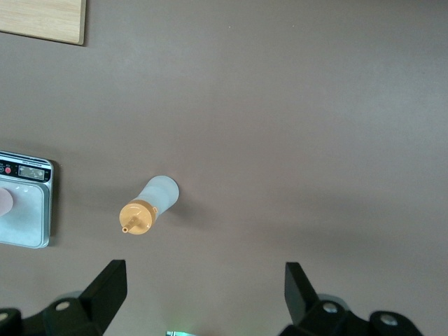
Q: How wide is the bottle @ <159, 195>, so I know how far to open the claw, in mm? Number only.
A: 48
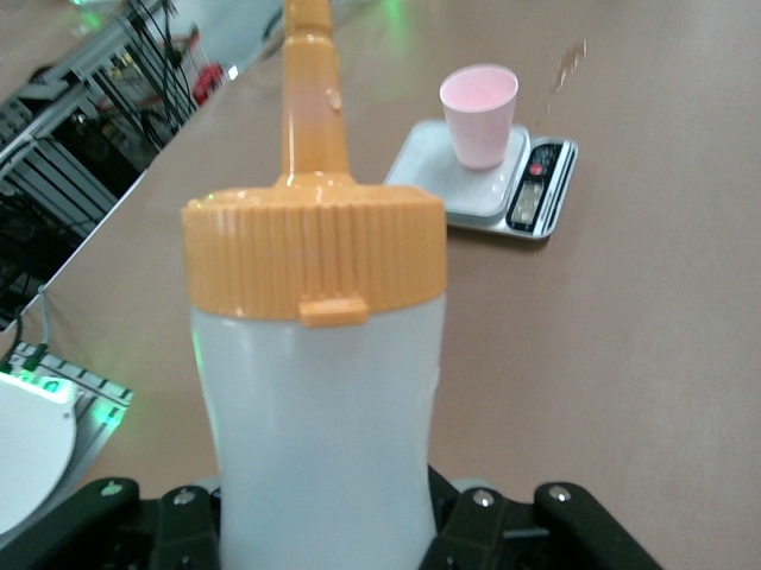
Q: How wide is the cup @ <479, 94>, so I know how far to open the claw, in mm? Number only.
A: 67
